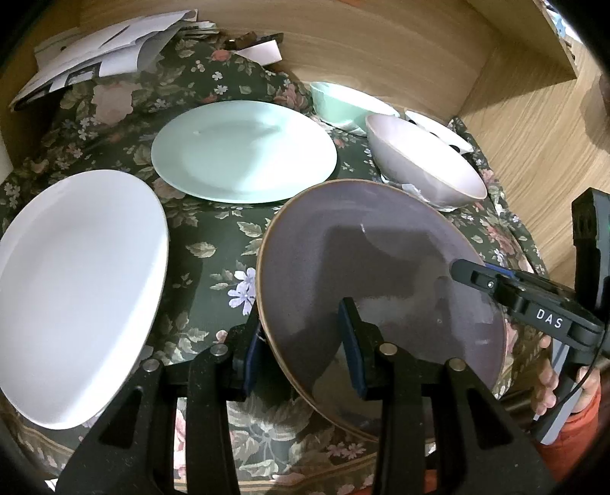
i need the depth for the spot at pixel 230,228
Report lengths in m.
about 0.154 m
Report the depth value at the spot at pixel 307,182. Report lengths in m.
about 0.192 m
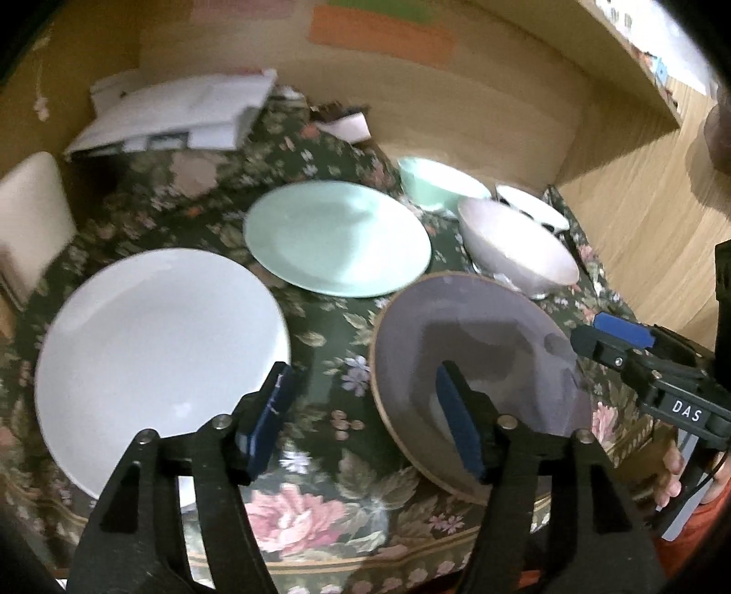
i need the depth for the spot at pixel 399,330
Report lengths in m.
about 0.194 m
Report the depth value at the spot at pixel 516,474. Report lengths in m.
about 0.050 m
